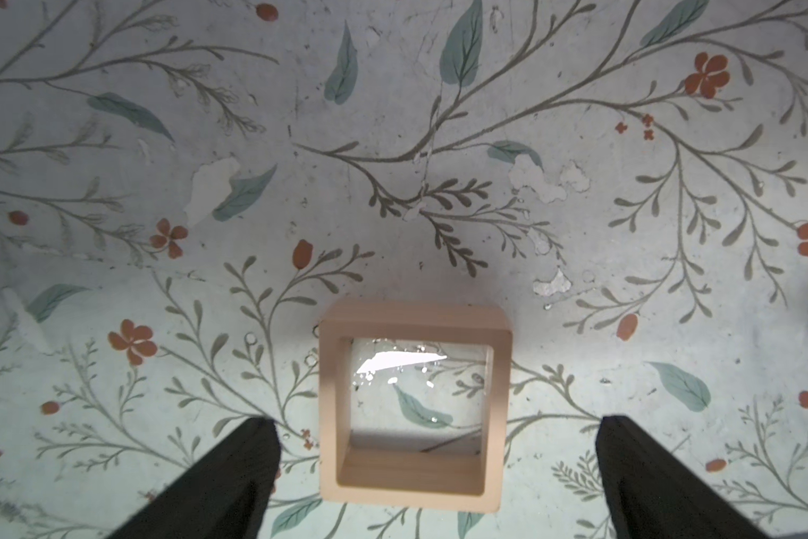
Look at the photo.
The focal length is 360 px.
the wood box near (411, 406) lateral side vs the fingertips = left
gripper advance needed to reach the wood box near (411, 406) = 4.0cm
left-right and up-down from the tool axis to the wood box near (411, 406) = 1.5cm to the left, then 4.0cm down
